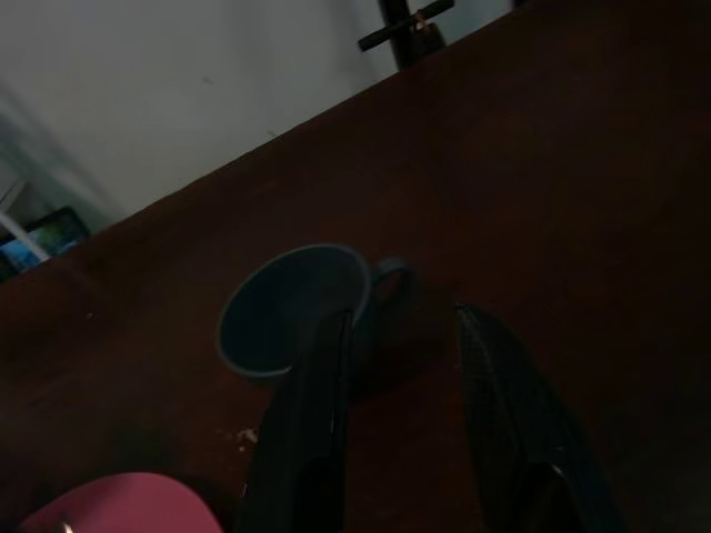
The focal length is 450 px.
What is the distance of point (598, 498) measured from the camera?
0.061m

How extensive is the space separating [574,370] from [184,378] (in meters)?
0.292

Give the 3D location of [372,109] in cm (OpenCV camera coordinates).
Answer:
(2.3, -20.1, 60.7)

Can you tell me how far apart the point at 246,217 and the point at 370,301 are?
1.036 feet

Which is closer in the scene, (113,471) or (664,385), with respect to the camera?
(664,385)

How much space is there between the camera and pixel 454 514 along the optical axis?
0.216 m

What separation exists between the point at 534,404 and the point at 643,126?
38.4cm

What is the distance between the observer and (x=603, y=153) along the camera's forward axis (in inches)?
14.31

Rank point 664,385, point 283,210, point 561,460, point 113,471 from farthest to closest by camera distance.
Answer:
point 283,210, point 113,471, point 664,385, point 561,460

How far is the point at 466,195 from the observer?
396 millimetres

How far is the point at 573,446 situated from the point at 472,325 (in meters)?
0.032

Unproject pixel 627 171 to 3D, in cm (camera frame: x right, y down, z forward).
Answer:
(20.4, -6.5, 33.8)

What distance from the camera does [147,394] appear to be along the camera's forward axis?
0.374 metres

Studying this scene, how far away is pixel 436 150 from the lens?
47.0 cm

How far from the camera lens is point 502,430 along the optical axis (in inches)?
2.87

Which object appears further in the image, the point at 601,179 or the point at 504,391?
the point at 601,179

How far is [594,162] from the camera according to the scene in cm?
36.0

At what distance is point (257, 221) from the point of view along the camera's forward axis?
1.688 ft

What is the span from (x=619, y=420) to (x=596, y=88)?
34.2 cm

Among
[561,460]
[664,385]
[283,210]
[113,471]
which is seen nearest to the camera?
[561,460]

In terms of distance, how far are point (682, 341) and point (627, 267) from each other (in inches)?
2.33

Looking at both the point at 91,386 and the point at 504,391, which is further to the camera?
the point at 91,386

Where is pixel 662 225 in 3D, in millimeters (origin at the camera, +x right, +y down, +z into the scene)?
(198, -21, 290)
